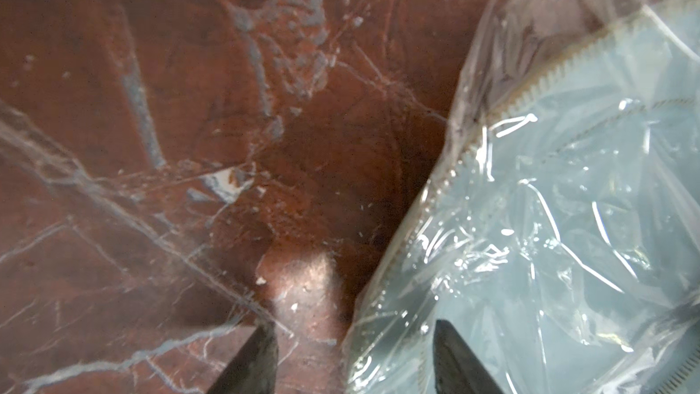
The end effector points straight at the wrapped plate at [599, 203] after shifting 88 mm to the right and 29 mm up.
